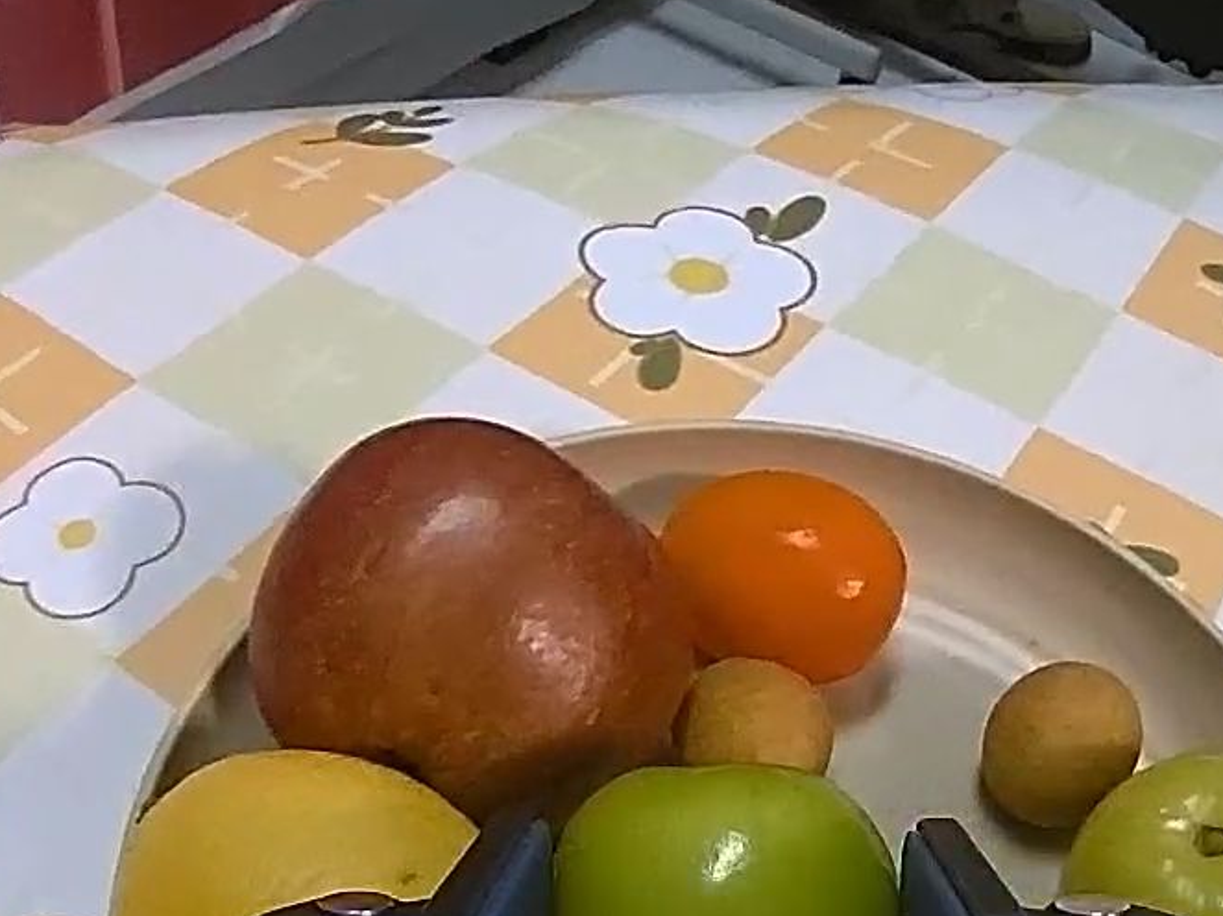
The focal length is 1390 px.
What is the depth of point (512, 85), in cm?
121.0
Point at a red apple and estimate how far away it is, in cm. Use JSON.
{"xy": [472, 617], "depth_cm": 18.6}
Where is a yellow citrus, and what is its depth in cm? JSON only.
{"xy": [285, 843], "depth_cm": 16.1}
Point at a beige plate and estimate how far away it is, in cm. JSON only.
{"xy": [981, 590], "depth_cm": 25.9}
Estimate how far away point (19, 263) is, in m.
0.308
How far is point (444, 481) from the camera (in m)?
0.193
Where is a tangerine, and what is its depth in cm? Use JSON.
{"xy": [786, 573], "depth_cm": 22.9}
